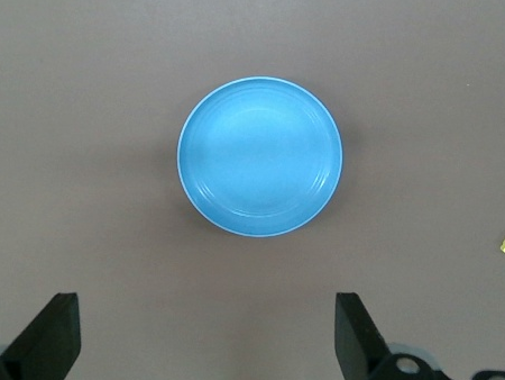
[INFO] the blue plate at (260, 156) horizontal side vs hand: right
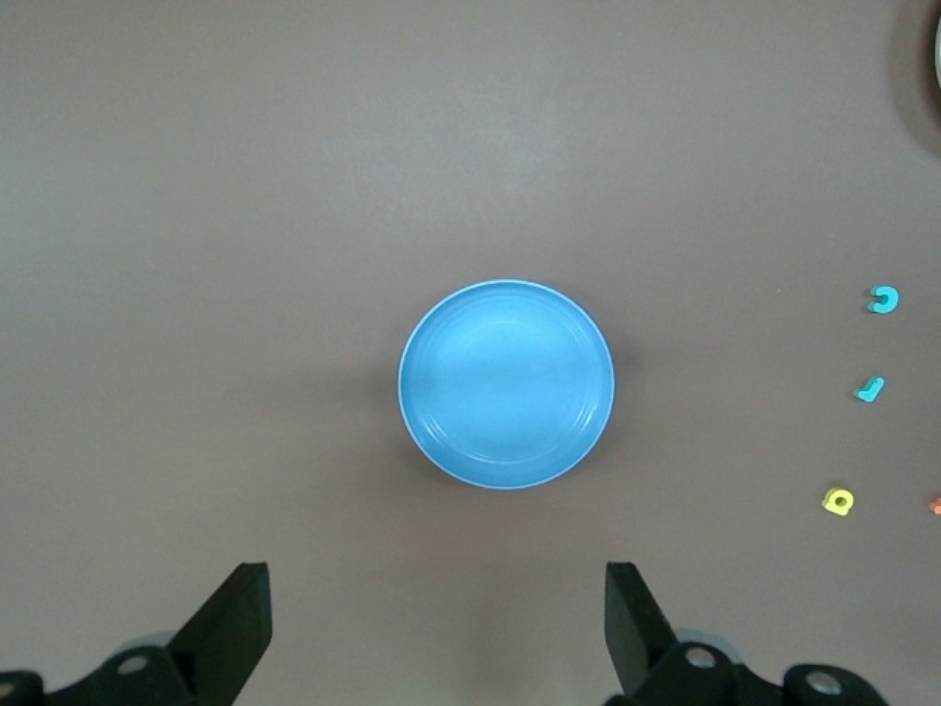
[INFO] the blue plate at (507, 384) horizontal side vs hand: right
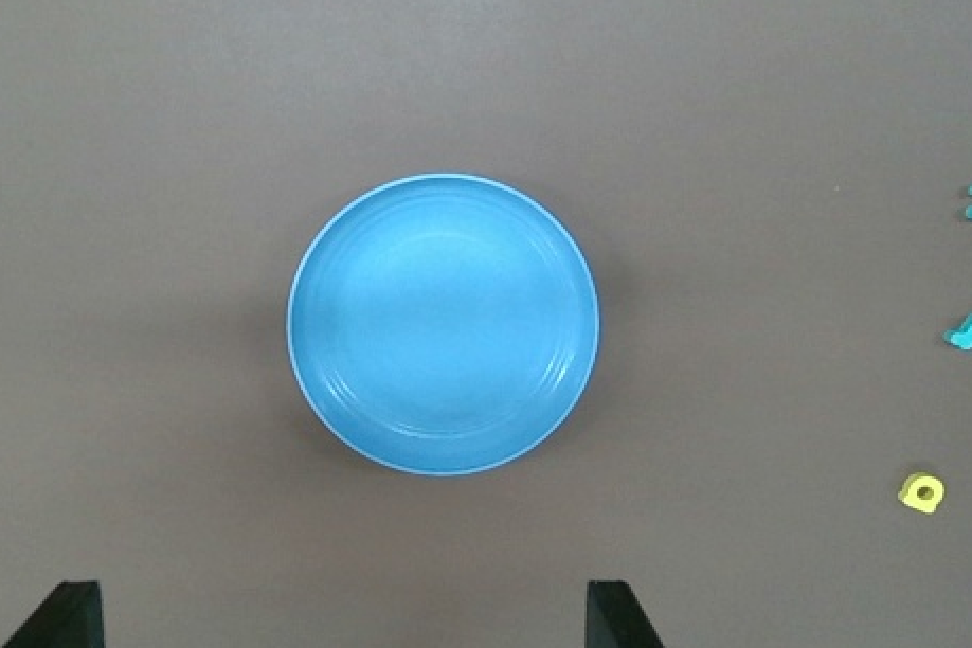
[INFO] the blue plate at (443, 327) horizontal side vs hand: right
